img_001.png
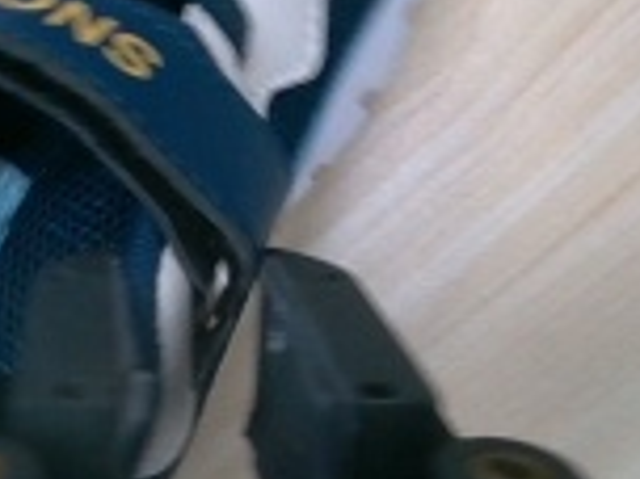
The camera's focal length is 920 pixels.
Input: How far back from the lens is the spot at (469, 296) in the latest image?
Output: About 19.3 centimetres.
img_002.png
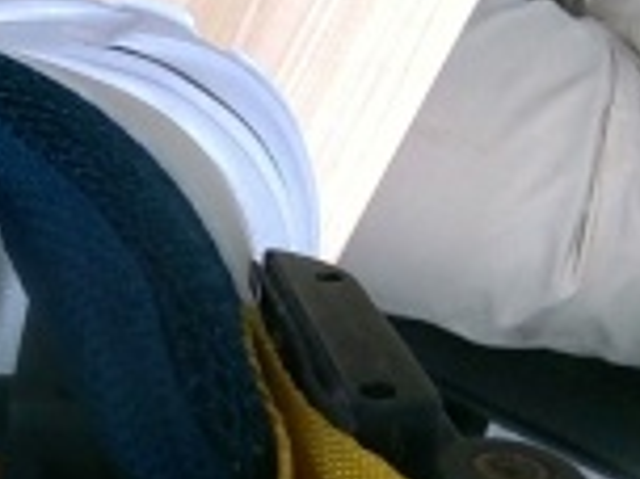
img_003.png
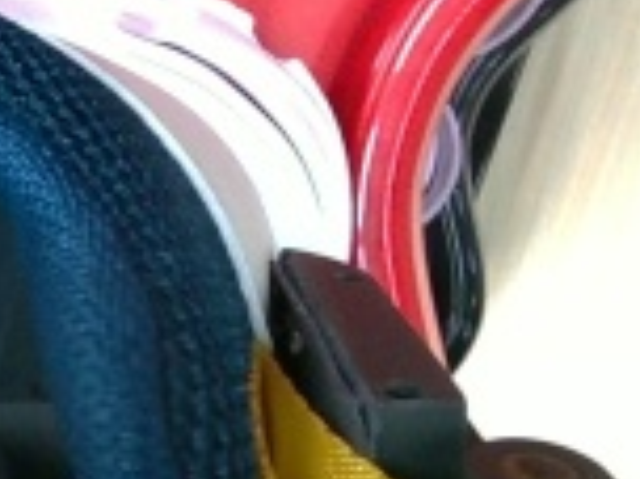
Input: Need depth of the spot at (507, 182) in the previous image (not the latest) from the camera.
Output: About 50.7 centimetres.
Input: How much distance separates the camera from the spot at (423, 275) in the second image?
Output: About 52.7 centimetres.
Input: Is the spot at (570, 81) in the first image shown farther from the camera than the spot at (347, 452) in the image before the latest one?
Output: Yes.
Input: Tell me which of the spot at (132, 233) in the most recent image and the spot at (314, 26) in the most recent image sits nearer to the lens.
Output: The spot at (132, 233) in the most recent image.
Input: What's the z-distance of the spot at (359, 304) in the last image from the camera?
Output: About 9.9 centimetres.
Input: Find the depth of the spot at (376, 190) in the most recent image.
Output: About 16.6 centimetres.
